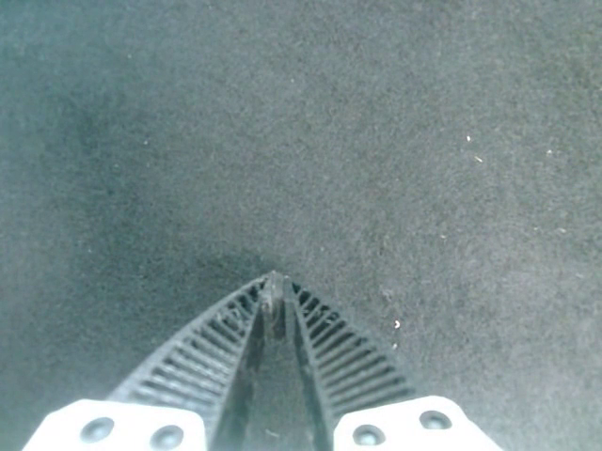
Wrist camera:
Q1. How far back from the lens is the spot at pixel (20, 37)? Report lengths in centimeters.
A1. The depth is 17.1 centimeters.

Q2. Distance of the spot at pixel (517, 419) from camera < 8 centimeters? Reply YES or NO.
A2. NO

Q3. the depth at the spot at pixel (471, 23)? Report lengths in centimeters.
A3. 14.8 centimeters.

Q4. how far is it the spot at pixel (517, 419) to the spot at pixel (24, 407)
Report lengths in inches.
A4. They're about 6.5 inches apart.

